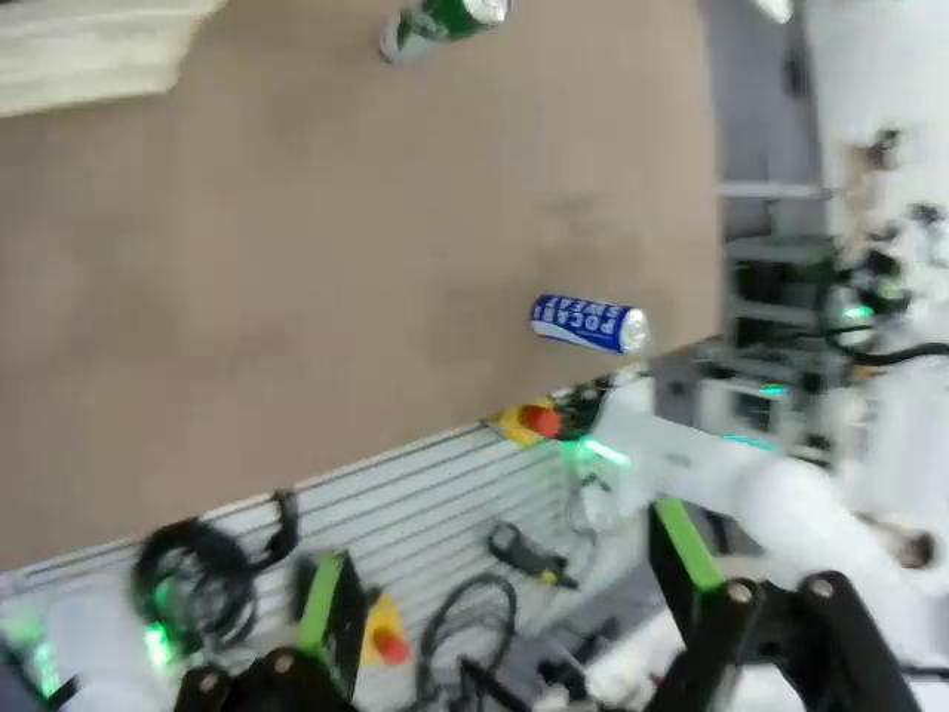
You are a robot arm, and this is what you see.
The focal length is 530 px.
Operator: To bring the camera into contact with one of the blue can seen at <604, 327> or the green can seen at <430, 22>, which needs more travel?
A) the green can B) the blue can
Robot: B
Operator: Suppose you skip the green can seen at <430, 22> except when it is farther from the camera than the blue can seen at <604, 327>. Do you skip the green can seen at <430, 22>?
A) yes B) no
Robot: A
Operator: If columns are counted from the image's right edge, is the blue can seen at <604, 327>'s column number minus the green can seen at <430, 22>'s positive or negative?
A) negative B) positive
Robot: A
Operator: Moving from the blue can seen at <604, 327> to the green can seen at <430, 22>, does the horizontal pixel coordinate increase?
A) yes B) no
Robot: B
